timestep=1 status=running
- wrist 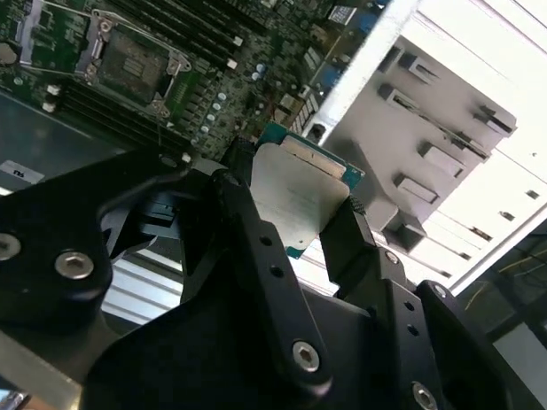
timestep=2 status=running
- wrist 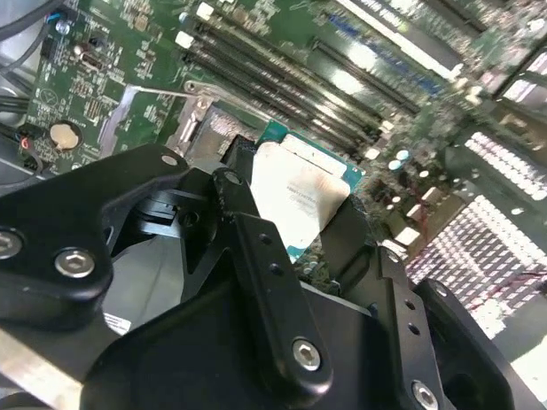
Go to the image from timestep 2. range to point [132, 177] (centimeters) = 9.2
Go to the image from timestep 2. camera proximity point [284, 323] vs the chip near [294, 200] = point [284, 323]
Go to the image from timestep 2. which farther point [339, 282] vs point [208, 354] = point [339, 282]
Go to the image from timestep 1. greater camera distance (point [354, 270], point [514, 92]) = point [514, 92]
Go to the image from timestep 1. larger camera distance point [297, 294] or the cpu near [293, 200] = cpu near [293, 200]
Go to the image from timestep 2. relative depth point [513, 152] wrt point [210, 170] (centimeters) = 9.2
